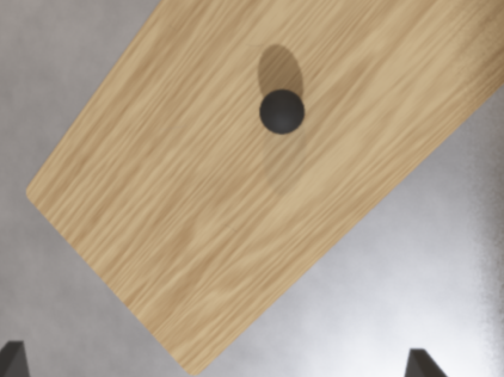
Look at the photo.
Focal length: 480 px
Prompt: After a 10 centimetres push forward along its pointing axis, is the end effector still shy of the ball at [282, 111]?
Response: yes

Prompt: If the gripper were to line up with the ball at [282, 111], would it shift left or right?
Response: right

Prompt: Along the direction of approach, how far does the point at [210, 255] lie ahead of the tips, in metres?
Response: 0.203 metres

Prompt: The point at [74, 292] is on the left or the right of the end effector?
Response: left

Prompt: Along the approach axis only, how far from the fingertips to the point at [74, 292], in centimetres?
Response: 22.8 centimetres

